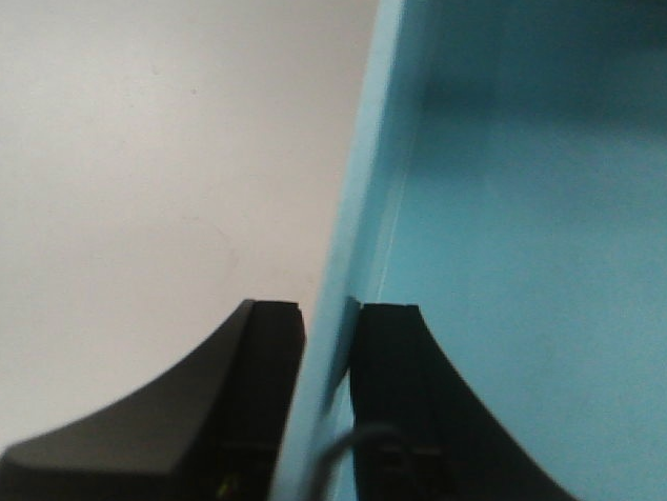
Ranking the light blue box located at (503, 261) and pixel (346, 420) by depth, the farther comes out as the light blue box located at (503, 261).
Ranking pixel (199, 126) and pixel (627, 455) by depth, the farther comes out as pixel (199, 126).
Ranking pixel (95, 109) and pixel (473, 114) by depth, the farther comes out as pixel (95, 109).
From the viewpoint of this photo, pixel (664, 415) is 187 mm away.
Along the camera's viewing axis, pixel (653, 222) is 191 mm out.
